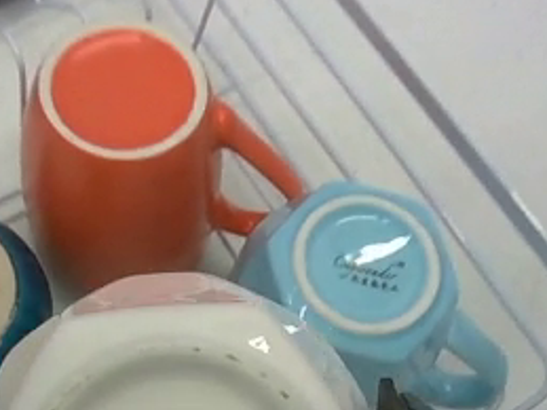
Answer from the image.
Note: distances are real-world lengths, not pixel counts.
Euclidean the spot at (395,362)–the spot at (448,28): 283 mm.
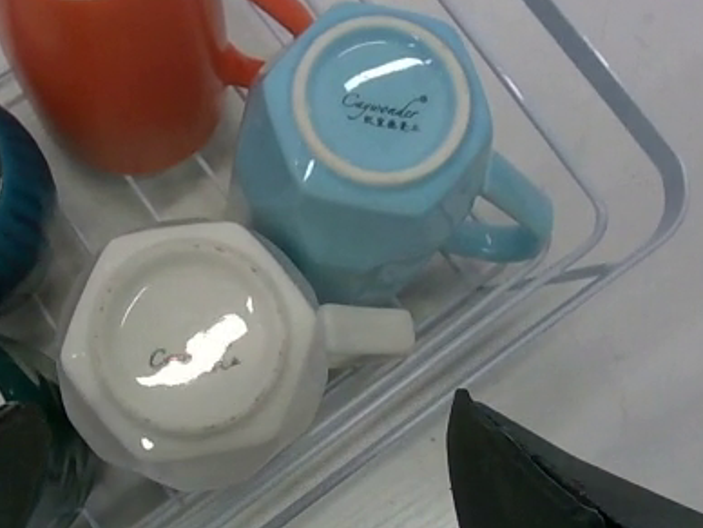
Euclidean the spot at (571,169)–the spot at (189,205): 176 mm.
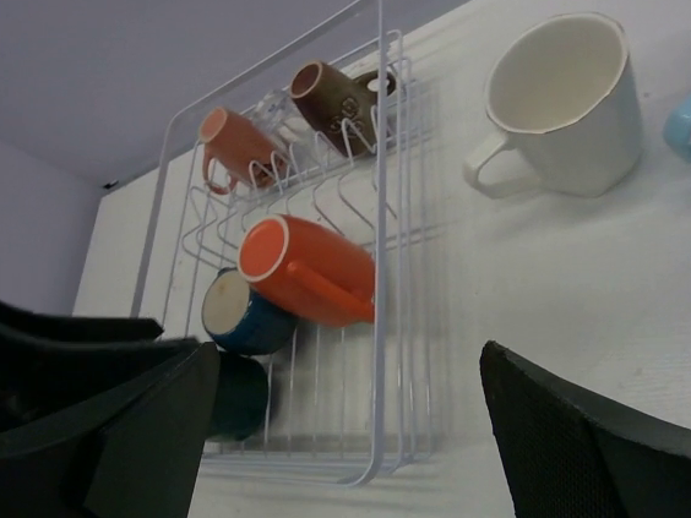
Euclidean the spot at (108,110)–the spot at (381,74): 539 mm.
